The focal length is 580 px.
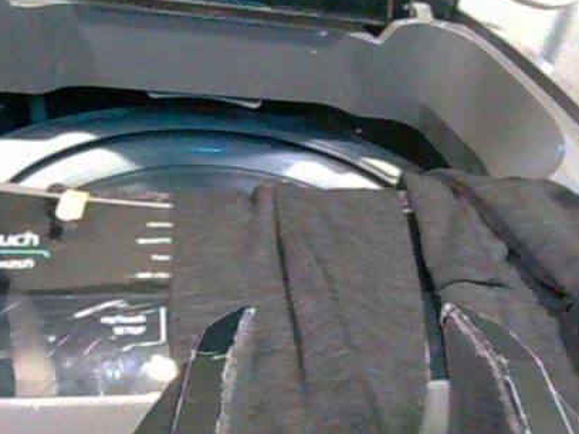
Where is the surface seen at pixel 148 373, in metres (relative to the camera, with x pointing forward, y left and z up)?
(0.163, 0.041, -0.046)

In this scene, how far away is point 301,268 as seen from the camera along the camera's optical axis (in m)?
0.19

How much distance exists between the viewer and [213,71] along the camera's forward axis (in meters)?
0.47

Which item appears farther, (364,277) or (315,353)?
(364,277)

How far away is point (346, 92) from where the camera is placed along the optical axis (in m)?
0.49

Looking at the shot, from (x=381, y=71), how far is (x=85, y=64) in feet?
0.76

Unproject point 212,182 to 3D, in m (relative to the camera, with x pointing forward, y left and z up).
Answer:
(0.550, 0.073, 0.032)

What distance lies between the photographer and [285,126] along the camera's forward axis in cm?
53.7

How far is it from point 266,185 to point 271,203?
0.037ft

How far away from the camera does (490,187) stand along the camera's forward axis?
0.24 metres

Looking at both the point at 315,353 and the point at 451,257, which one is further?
the point at 451,257

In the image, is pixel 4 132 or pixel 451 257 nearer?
pixel 451 257

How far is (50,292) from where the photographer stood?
0.18 meters

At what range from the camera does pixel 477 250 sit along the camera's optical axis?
0.21 metres

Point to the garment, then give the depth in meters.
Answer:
[321,342], 0.171 meters

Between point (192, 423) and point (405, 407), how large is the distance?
0.378 ft

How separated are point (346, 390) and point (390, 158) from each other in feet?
1.23

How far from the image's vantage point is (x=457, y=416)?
0.10 metres
